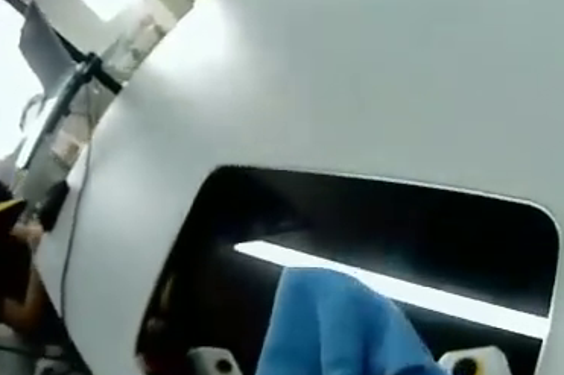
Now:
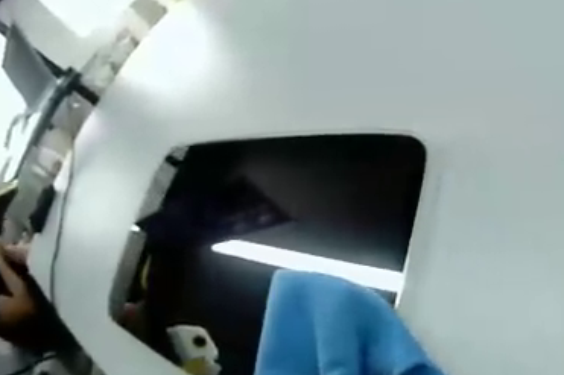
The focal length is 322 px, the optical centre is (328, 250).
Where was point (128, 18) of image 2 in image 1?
[153, 6]
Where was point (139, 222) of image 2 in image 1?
[167, 248]
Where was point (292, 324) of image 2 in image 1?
moved
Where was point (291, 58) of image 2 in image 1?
[360, 68]
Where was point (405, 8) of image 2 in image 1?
[491, 27]
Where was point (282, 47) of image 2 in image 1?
[346, 53]
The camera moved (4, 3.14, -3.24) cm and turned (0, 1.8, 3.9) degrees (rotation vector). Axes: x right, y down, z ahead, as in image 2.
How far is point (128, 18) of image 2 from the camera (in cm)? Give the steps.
In image 1: (153, 6)
Lens distortion: too large to triangulate
Estimated depth: about 271.6 cm
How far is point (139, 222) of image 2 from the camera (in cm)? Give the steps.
In image 1: (167, 248)
Lens distortion: too large to triangulate
Estimated depth: about 24.2 cm
